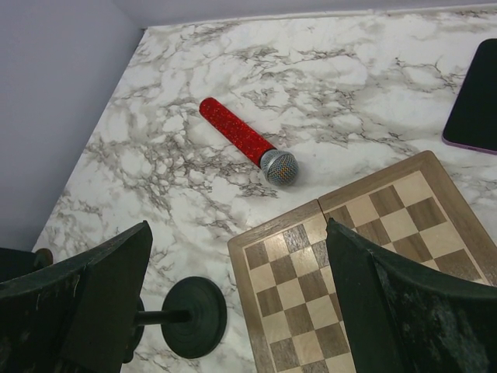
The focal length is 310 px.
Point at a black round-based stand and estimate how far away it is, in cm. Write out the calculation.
Position in the image: (192, 318)
Opposite edges: (172, 288), (176, 354)
Apparent span = √((176 - 172)² + (354 - 288)²) = 66 px
Real span ≈ 9.1 cm
Depth = focal length · real span / apparent span = 310 · 9.1 / 66 = 42.7 cm
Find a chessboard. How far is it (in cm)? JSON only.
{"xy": [408, 207], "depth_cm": 34.1}
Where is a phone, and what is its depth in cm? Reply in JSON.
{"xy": [470, 128], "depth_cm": 35.3}
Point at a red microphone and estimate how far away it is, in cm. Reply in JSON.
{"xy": [278, 165], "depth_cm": 41.2}
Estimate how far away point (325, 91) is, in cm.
47.3
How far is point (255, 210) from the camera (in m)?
0.462
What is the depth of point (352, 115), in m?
0.438
